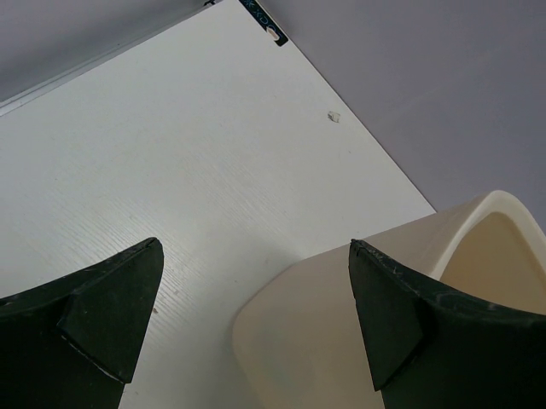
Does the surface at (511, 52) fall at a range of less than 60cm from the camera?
Yes
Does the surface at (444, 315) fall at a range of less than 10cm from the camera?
Yes
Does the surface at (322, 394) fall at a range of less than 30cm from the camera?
Yes
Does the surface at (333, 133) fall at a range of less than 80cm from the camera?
Yes
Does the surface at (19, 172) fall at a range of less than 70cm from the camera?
Yes
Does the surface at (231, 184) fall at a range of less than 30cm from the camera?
No
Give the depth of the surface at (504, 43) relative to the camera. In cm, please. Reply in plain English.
As far as I can tell, the surface at (504, 43) is 44.7cm from the camera.
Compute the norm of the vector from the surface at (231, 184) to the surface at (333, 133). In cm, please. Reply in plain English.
distance from the surface at (231, 184) to the surface at (333, 133) is roughly 23.4cm
